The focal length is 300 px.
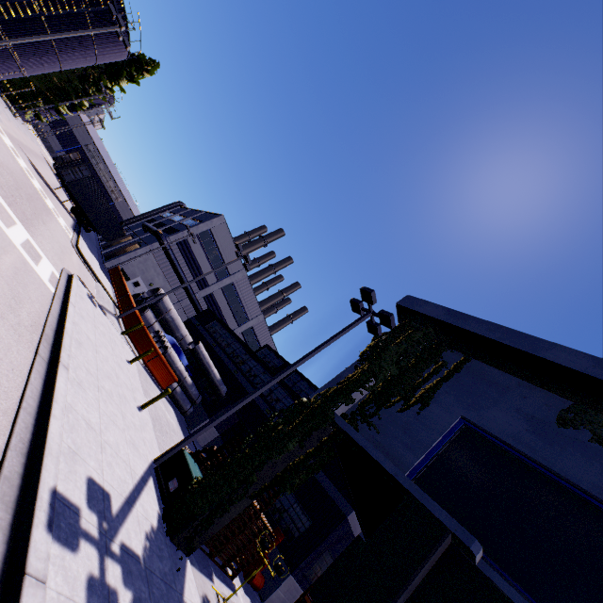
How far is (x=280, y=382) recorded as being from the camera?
2441 cm

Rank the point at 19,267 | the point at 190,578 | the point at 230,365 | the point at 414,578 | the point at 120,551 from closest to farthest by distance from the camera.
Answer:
the point at 120,551 < the point at 414,578 < the point at 190,578 < the point at 19,267 < the point at 230,365

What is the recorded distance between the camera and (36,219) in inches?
587

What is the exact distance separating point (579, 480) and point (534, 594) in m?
2.58

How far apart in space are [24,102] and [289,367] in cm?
4455

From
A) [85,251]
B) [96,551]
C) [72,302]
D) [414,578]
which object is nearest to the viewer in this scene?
[96,551]

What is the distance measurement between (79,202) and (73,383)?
30.7 m

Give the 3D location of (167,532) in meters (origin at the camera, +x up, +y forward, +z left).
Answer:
(-5.56, 7.24, 3.23)

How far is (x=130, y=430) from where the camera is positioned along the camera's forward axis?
30.0 feet

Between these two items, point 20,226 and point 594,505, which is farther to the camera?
point 20,226

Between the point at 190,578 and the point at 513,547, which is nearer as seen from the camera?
the point at 513,547

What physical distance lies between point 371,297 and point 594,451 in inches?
303

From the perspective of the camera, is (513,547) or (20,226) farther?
(20,226)

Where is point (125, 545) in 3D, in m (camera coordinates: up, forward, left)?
(-4.29, 5.31, 3.09)

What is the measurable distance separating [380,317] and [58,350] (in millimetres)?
10783

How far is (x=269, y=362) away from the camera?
31.9 m

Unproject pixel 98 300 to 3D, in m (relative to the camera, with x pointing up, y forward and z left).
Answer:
(0.09, 18.28, 12.31)

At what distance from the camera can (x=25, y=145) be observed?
29062 mm

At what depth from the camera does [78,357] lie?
27.8 ft

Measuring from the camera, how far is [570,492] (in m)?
6.52

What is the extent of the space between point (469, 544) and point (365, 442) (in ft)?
9.44

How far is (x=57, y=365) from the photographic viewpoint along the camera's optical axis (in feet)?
22.7

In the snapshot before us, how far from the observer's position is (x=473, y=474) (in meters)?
7.29
